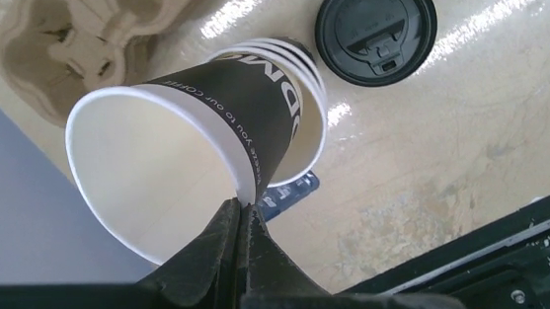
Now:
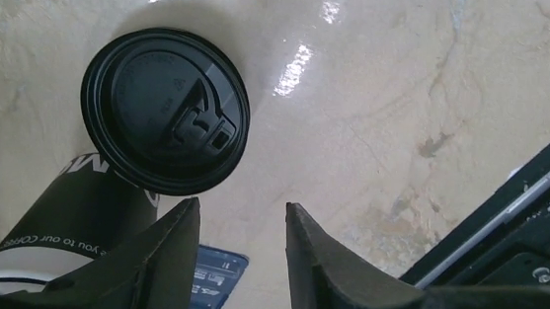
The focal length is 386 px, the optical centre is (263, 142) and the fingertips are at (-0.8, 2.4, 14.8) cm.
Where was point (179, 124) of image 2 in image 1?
[374, 41]
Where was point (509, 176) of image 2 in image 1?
[532, 200]
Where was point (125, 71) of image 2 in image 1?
out of view
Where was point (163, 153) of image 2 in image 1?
[352, 53]
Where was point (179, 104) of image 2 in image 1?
[380, 29]
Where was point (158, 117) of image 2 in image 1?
[360, 31]
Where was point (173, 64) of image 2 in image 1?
[393, 3]
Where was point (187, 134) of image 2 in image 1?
[374, 49]
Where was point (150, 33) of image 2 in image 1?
out of view
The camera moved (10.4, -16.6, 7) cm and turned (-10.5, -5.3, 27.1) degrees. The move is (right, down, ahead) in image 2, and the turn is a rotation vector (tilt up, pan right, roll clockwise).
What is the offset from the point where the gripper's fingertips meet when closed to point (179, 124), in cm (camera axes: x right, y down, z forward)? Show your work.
Same point in image 1: (374, 41)
Lens distortion: small
With the camera's turn undone = (374, 41) rotated by (10.5, 5.3, -27.1) degrees = (340, -95)
Parallax in y = -95 - 124 = -219 px
Pixels from centre = -95 - 142 = -237 px
Depth = (focal length * move down - pixels from centre * move ahead) / parallax = (386 * (-16.6) - (-237) * 7) / (-219) = (-6407.6 - (-1659)) / (-219) = -4748.6 / (-219) = 21.7 cm
Right of the camera = (x - centre x) * depth / focal length = (179 - 263) * 21.7 / 386 = -4.7 cm
Down from the camera = (y - centre y) * depth / focal length = (124 - 142) * 21.7 / 386 = -1.0 cm
Offset = (right, down, depth) - fingertips = (-4.7, -1.0, 21.7) - (-0.8, 2.4, 14.8) = (-3.9, -3.4, 6.9) cm
If I closed now, would that point be between the fingertips? no
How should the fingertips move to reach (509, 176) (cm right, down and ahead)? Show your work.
Same point in image 1: (532, 200)
Lens distortion: small
With the camera's turn undone = (532, 200) rotated by (10.5, 5.3, -27.1) degrees = (573, -17)
Parallax in y = -17 - 176 = -193 px
Pixels from centre = -17 - 142 = -159 px
Depth = (focal length * move down - pixels from centre * move ahead) / parallax = (386 * (-16.6) - (-159) * 7) / (-193) = (-6407.6 - (-1113)) / (-193) = -5294.6 / (-193) = 27.4 cm
Right of the camera ≈ 17.6 cm
Down from the camera ≈ 2.4 cm
Offset = (right, down, depth) - fingertips = (17.6, 2.4, 27.4) - (-0.8, 2.4, 14.8) = (18.4, 0.0, 12.6) cm
If I closed now, would that point be between the fingertips? no
